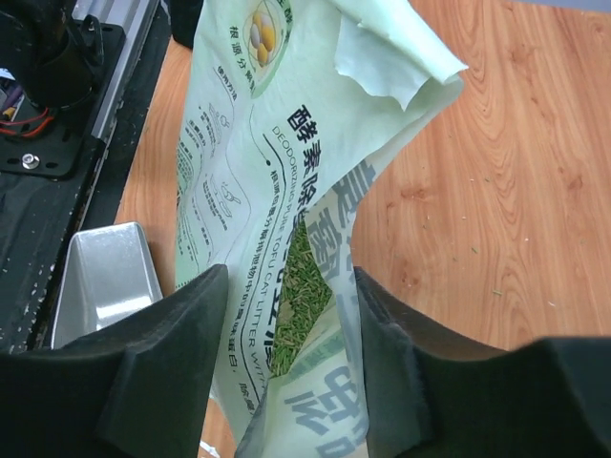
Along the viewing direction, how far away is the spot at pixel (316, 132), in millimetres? 126
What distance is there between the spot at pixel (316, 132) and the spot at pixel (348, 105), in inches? 0.6
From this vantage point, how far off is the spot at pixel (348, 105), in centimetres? 11.5
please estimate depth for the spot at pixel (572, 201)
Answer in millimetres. 389
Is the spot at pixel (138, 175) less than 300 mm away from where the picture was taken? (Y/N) N
